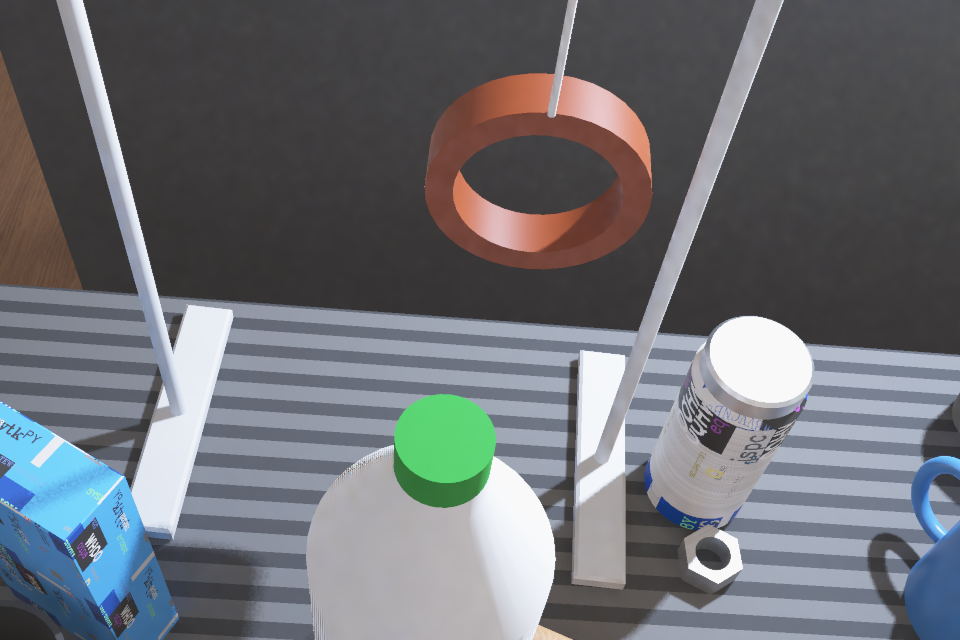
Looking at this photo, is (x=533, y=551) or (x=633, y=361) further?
(x=633, y=361)

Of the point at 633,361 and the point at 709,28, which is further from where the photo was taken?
the point at 709,28

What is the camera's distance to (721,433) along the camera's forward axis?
1.831ft

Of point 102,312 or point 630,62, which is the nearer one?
point 102,312

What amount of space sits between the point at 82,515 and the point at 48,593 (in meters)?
0.116

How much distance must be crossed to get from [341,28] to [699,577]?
48.4 centimetres

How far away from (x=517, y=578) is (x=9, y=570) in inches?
12.47

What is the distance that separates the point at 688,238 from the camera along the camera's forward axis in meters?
0.486

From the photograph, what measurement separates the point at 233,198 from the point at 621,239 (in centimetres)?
56.8

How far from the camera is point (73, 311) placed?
0.704 m

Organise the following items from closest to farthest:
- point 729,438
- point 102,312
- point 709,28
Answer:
point 729,438 < point 102,312 < point 709,28

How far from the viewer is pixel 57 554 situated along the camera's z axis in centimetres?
45.7

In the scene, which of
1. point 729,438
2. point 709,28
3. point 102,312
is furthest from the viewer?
point 709,28

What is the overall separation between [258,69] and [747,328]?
480 millimetres

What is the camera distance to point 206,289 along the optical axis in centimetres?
109.2

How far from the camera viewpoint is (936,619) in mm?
602

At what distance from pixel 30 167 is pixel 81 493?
1598mm

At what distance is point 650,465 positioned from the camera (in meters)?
0.646

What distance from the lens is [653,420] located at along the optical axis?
693 mm

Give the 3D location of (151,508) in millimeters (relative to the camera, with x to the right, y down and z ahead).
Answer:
(-188, 108, 614)

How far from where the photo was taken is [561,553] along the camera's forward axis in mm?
633

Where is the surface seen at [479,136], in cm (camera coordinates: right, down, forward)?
(0.0, -7.7, 45.1)

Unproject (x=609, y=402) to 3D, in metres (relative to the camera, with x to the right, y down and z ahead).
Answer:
(0.083, 0.053, 0.684)
